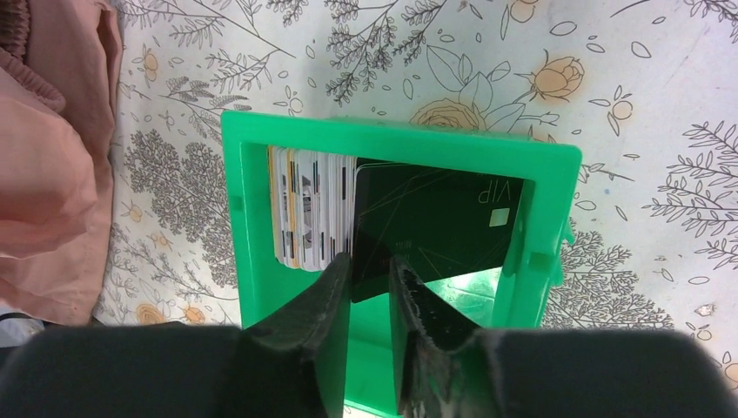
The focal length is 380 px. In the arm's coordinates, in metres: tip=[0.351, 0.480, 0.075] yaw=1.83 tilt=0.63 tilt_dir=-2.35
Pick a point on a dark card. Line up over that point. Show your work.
Dark card: at (434, 215)
Where the gripper would land: (370, 259)
Error right in the picture ≈ 0.022 m
Error up in the picture ≈ 0.017 m
Picture right, in the arm's axes = (cos(yaw), sin(yaw)) = (cos(1.83), sin(1.83)) = (-0.256, 0.967)
Picture up, in the arm's axes = (-sin(yaw), cos(yaw)) = (-0.967, -0.256)
Move = error right × picture right + error up × picture up = 0.022 × (-0.256, 0.967) + 0.017 × (-0.967, -0.256) = (-0.022, 0.017) m
Goal = tip + move = (0.351, 0.480) + (-0.022, 0.017) = (0.329, 0.497) m
Length of the move = √((-0.022)² + 0.017²) = 0.028 m
Already lined up (within 0.02 m)? 0.028 ≥ 0.02, so no
